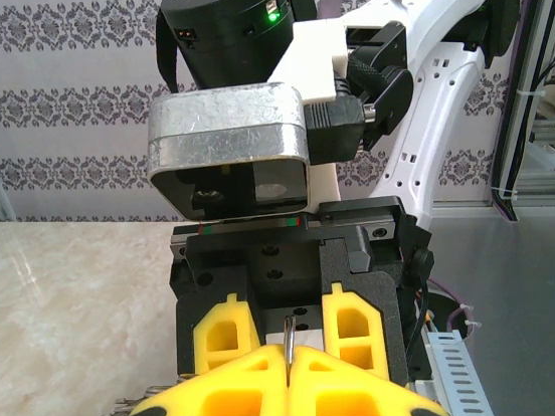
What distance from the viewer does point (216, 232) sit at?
0.157 metres

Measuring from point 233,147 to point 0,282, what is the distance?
0.675 metres

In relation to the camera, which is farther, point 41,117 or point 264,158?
point 41,117

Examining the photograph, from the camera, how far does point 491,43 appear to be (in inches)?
15.55

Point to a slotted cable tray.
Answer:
[463,381]

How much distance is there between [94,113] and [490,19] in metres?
0.655

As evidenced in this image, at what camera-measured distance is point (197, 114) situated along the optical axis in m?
0.103

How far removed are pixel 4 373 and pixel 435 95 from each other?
22.54 inches

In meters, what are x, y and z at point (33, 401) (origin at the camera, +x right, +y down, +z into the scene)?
(-0.263, 0.209, 0.419)

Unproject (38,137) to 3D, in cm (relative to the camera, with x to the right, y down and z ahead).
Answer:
(-46.5, -13.8, 77.8)

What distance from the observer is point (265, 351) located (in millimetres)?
86

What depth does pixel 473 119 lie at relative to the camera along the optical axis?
67.6cm

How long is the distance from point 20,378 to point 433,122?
0.537 m

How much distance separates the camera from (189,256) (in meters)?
0.152

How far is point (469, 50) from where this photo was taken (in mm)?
393

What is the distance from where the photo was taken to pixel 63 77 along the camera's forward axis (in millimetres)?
717

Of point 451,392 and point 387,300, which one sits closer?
point 387,300

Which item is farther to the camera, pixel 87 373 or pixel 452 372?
pixel 87 373
